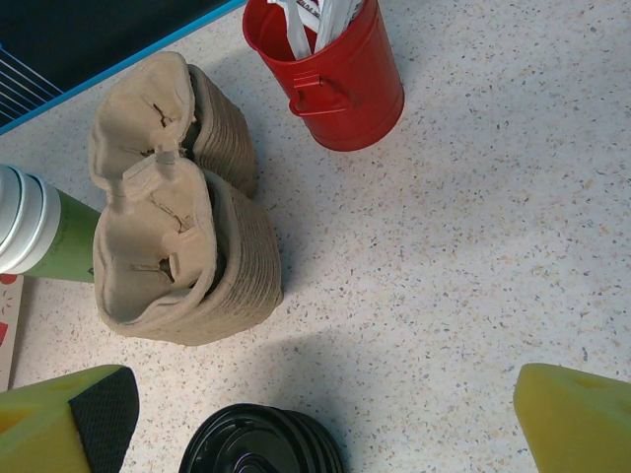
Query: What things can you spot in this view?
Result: A stack of cardboard cup carriers, a red bucket holding white wrapped items, stacked green and white cups, black lids, a dark blue-edged object and yellow gripper fingers on a speckled counter.
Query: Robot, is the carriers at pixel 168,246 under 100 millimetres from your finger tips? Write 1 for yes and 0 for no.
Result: 0
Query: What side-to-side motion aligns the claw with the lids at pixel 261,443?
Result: 36 millimetres left.
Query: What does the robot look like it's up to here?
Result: Possibly handling or tidying drink-service supplies
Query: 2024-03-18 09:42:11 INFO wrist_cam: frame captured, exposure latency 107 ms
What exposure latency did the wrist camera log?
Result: 107 ms
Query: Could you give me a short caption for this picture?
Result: Takeaway drink supplies on a speckled counter
